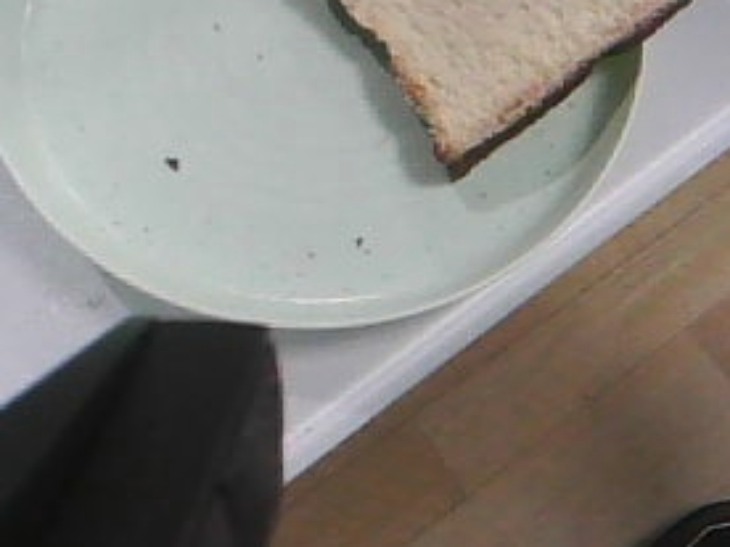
Q: Which object, the surface at [109, 450] or the surface at [215, 112], has more distance to the camera?
A: the surface at [215, 112]
Q: depth from camera for the surface at [400, 278]
(in metres)
A: 0.357 meters
Q: Estimate the camera's range to the surface at [160, 469]. (in metres)
A: 0.096 meters
Q: Is the surface at [157, 545] nearer the camera than the surface at [392, 207], or is it the reverse?
A: the surface at [157, 545]
Q: What's the camera's distance to the surface at [527, 70]? (in metres)
A: 0.354 meters
Q: Let me check the distance from the surface at [392, 207] to the surface at [157, 545]. (in metres)
A: 0.279 meters
Q: How far is the surface at [215, 112] from the surface at [109, 450]? (in metres)
A: 0.280 meters
